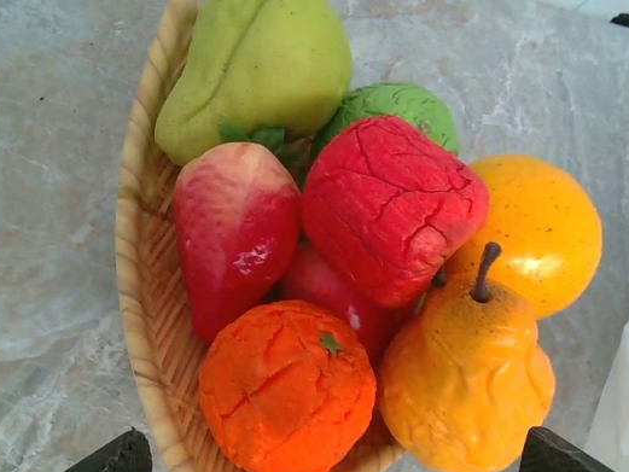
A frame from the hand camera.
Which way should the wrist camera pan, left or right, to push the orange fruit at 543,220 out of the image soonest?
left
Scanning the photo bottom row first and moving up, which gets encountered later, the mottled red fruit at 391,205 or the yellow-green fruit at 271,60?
the yellow-green fruit
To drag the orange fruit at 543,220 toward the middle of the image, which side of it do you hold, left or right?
left
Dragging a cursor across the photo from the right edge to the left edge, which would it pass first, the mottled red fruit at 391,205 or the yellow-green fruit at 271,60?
the mottled red fruit
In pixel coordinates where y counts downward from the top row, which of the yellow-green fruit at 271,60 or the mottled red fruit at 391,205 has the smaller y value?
the yellow-green fruit
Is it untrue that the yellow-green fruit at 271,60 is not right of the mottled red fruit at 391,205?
no
